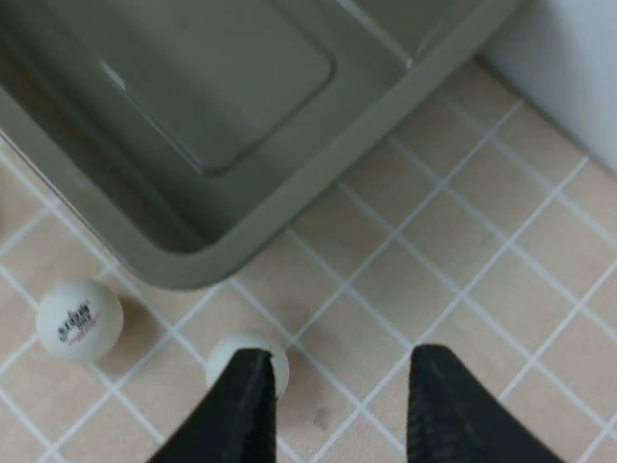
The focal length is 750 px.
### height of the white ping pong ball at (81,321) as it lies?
It stands 38 millimetres high.

